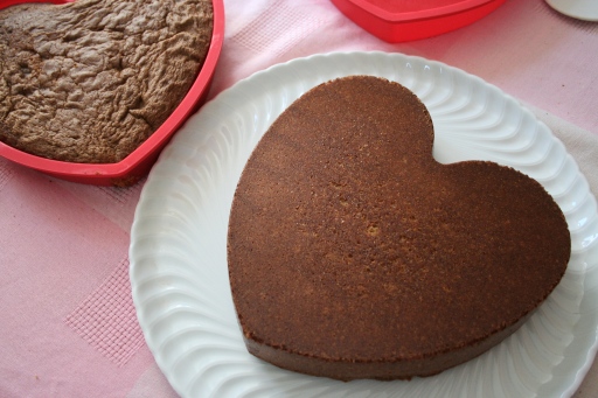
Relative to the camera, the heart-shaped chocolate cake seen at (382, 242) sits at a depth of 47.5 centimetres.
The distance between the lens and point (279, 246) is 47.7 centimetres.
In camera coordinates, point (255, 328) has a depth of 45.7 centimetres.
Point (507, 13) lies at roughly 62.8 centimetres from the camera.
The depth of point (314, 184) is 49.6 centimetres.
